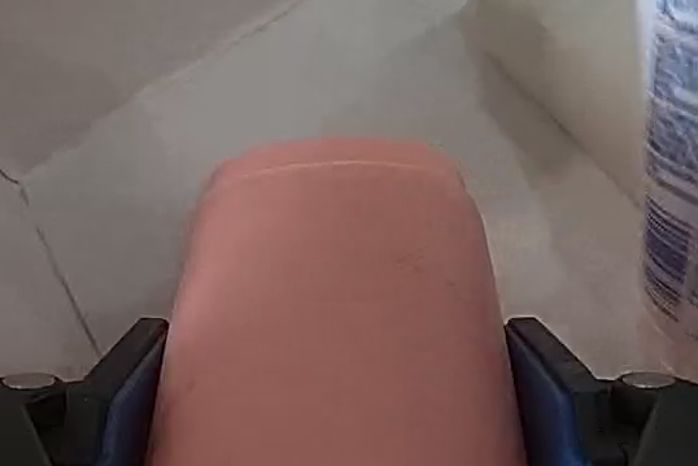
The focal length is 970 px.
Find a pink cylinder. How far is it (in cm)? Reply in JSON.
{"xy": [339, 441], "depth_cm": 9.8}
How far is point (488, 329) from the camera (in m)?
0.122
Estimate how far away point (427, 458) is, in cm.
9.8
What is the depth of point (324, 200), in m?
0.132
